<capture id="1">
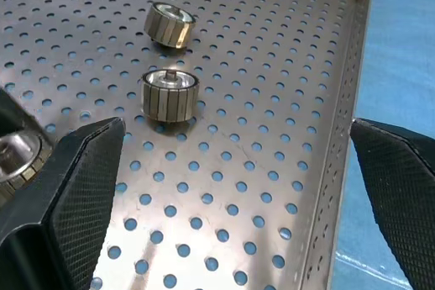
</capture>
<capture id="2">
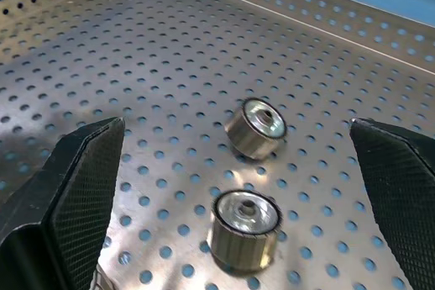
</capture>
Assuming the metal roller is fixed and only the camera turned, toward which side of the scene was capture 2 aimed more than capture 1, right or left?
Left.

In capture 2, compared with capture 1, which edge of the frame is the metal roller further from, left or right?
Left.

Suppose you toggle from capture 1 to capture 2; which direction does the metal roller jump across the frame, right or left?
Right.

